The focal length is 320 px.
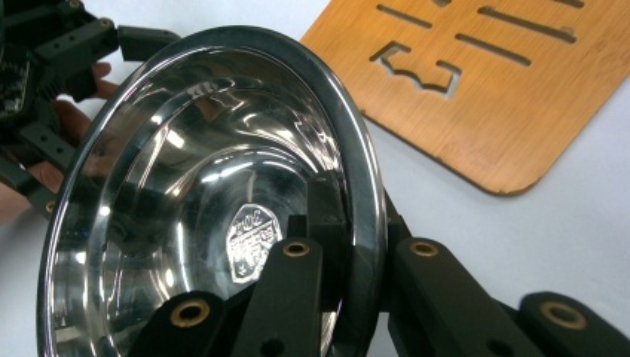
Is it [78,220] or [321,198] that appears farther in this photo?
[78,220]

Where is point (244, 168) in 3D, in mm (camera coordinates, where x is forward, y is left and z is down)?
(144, 31, -4)

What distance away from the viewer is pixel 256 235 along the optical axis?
13.3cm

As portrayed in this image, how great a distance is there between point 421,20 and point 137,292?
7.31 inches

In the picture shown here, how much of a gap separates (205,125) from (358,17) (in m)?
0.10

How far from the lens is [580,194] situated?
0.11 metres

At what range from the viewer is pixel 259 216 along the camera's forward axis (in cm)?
13.4

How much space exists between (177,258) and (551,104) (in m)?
0.17

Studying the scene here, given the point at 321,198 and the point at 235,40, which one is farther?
the point at 235,40

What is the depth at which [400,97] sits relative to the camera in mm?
151

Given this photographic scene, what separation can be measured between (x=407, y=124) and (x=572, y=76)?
2.49 inches

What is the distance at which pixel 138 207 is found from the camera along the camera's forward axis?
0.523ft

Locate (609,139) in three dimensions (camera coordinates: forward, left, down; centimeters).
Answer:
(11.5, -10.6, -1.4)

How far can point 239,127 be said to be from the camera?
140 millimetres

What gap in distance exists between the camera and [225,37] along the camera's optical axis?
10.9 centimetres

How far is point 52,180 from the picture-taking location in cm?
16.8

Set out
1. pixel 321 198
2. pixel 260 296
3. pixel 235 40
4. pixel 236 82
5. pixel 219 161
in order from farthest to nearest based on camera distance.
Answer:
pixel 219 161, pixel 236 82, pixel 235 40, pixel 321 198, pixel 260 296
